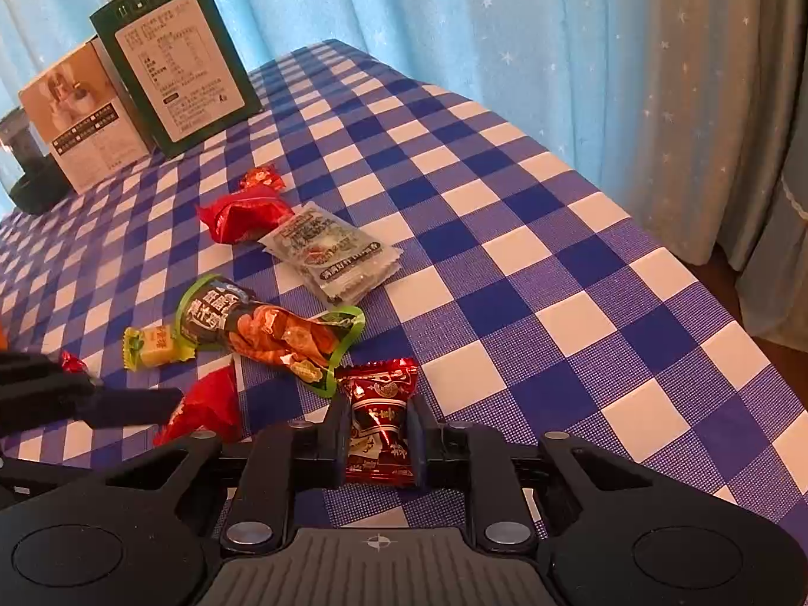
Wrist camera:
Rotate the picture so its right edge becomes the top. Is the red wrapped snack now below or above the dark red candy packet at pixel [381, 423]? below
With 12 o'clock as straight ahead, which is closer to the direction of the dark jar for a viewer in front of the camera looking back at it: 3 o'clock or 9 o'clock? 3 o'clock
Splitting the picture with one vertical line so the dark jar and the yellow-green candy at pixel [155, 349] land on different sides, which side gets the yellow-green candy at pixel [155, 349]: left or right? right
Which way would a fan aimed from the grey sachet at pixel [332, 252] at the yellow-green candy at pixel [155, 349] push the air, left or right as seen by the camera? left
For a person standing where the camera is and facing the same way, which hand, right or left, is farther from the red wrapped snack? right
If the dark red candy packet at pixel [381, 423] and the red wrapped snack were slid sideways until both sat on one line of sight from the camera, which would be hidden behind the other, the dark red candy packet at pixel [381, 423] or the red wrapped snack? the red wrapped snack
